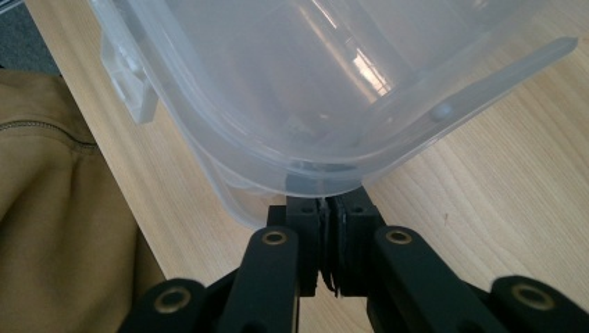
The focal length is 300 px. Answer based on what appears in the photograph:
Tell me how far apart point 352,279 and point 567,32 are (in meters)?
0.330

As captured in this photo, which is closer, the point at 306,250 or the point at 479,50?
the point at 306,250

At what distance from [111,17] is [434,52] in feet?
0.822

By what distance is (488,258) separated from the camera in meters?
0.233

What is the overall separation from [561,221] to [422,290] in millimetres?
264

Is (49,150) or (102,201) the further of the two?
(102,201)

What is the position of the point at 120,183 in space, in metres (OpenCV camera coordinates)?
(-0.153, 0.015, 0.265)

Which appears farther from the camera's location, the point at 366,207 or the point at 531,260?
the point at 531,260

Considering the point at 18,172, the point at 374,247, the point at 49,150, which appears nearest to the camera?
the point at 374,247

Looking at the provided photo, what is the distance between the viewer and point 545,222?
0.778ft

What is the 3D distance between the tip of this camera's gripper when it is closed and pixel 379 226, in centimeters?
3.7

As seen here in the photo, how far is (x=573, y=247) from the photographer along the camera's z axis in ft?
0.762

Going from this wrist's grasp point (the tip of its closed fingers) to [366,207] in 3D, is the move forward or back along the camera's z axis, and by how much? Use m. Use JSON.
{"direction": "back", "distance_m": 0.029}

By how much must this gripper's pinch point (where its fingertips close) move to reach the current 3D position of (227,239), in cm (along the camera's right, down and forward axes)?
(-6.4, 5.4, 13.7)

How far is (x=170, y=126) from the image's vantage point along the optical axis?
10.74 inches

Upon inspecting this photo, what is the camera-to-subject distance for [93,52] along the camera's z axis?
0.964 ft

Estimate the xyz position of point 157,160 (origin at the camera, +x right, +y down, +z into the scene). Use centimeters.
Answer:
(-12.1, -0.6, 26.7)

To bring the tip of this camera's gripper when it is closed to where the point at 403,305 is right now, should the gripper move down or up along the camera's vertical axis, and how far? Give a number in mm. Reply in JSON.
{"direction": "down", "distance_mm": 19}

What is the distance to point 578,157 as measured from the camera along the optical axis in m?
0.245

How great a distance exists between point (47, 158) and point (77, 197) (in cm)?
4.0

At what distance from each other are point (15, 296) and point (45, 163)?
95 mm

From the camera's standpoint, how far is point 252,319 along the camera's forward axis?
0.047 m

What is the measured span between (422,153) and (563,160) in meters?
0.113

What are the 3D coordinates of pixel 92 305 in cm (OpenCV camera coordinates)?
(-15.5, 10.8, 23.1)

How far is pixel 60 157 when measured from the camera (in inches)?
9.74

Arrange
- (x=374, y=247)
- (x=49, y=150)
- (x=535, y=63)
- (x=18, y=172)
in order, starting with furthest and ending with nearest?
(x=535, y=63) → (x=49, y=150) → (x=18, y=172) → (x=374, y=247)

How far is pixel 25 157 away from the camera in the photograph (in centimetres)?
22.3
